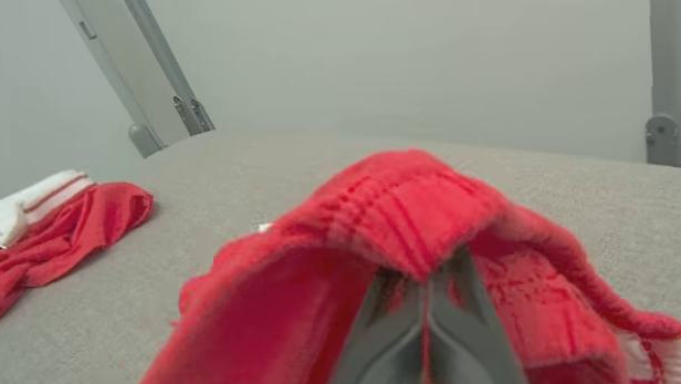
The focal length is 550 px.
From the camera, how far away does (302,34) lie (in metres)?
0.93

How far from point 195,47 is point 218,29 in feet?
0.36

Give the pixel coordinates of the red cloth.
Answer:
(321, 301)

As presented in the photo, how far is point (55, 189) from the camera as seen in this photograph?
20.18 inches

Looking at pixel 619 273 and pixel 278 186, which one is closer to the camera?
pixel 619 273

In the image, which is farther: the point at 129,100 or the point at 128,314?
the point at 129,100

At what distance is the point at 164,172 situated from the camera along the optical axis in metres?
0.60

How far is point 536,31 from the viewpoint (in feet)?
2.14

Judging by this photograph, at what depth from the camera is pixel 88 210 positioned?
50.9cm

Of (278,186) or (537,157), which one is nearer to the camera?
(537,157)

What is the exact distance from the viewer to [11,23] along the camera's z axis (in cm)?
103.5

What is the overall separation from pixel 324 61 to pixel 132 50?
504 millimetres

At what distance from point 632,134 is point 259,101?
72.0cm

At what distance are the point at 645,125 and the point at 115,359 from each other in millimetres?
608

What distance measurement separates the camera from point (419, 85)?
32.41 inches

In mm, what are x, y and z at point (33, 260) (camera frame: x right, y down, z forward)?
(-252, 57, 481)

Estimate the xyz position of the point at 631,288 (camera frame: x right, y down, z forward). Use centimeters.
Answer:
(14.5, 4.8, 25.5)

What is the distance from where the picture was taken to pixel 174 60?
1.24m
